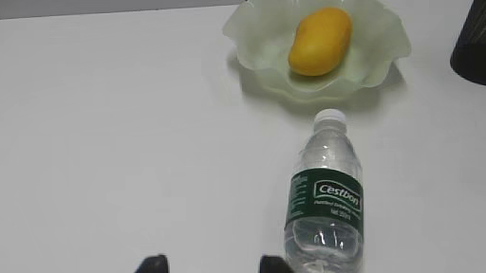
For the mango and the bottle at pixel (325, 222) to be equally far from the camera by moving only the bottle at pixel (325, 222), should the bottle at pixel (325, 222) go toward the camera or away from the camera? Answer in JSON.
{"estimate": "away from the camera"}

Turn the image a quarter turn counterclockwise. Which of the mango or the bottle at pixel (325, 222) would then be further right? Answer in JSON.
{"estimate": "the bottle"}

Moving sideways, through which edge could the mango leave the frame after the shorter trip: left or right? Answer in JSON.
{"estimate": "right"}

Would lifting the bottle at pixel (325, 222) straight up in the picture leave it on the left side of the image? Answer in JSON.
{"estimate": "no"}

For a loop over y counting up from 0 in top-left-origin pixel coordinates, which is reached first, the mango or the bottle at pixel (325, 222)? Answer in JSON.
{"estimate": "the mango"}

